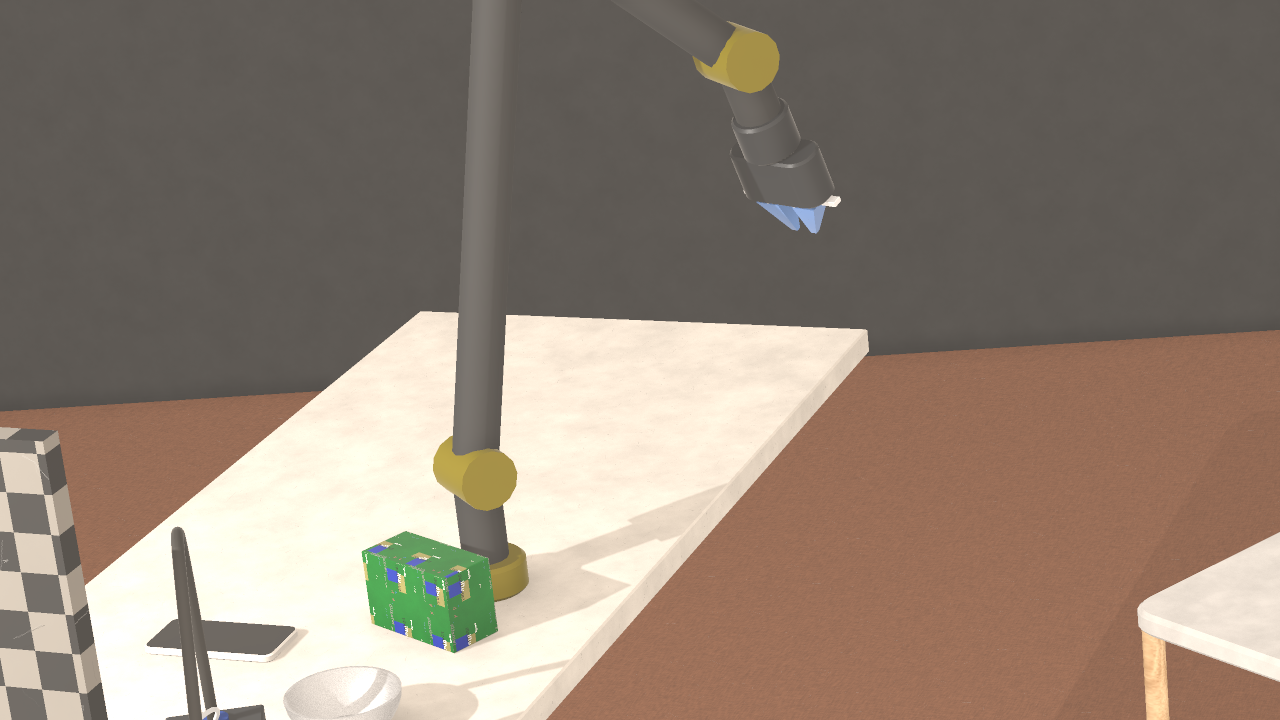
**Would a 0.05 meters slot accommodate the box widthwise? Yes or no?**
No

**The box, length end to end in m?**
0.14 meters

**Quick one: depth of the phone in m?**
3.35 meters

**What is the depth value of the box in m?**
3.28 meters

